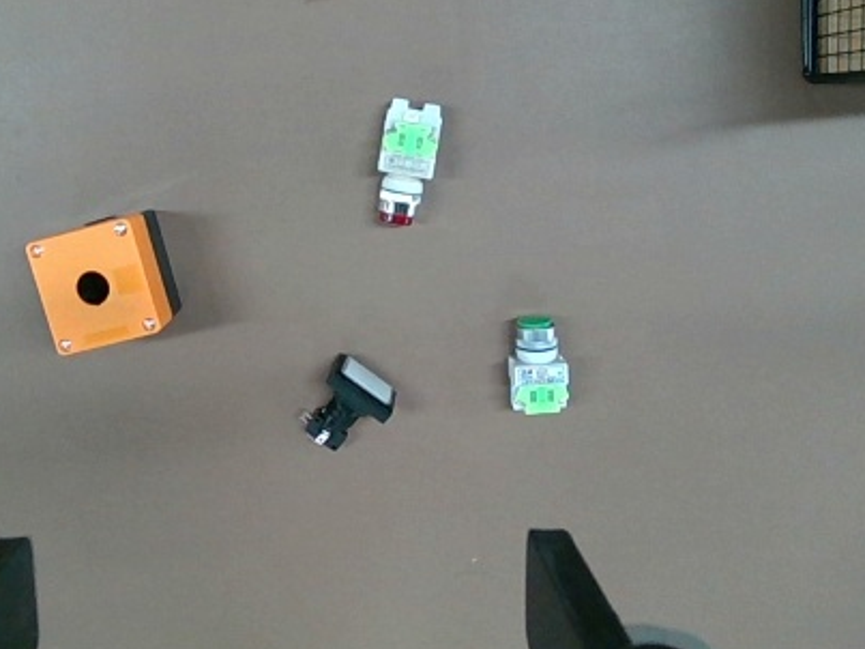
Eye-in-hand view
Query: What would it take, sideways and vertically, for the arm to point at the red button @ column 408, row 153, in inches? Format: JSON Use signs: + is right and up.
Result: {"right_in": 2.2, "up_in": 3.3}
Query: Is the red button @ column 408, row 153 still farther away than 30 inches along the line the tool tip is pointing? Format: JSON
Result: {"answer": false}
